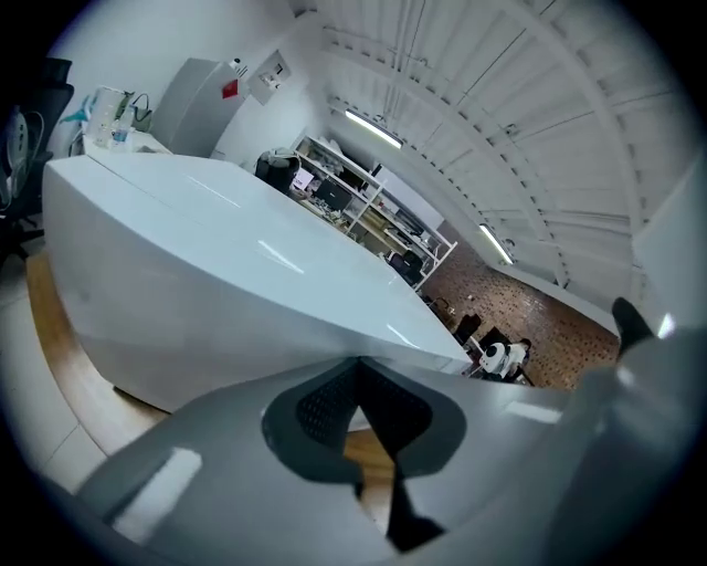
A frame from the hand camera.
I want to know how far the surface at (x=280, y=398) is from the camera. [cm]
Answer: 5.5
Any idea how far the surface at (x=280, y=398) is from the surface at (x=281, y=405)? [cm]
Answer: 0.4
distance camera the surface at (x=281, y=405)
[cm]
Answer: 5.2
